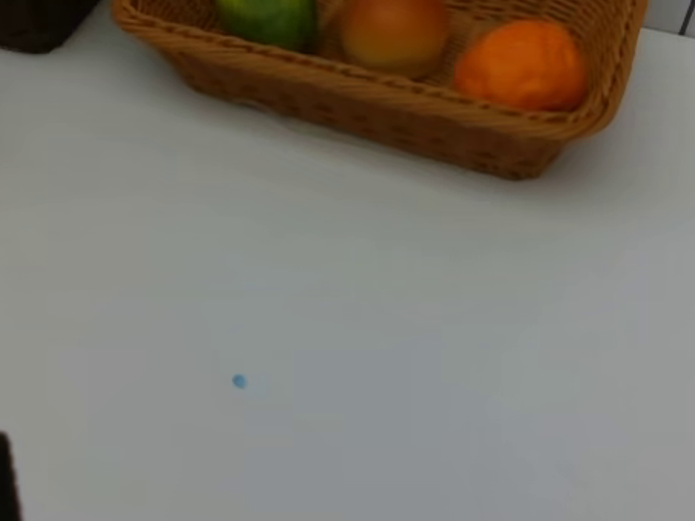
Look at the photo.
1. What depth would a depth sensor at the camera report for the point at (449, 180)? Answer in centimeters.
53.1
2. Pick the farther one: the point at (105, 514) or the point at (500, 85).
point at (500, 85)
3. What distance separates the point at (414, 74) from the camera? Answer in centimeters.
56.1
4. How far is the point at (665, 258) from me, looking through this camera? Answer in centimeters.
50.3
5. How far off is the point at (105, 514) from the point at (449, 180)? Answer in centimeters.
25.8
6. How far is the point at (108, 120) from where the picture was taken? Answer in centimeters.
54.5
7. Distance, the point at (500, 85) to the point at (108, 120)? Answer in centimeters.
22.6
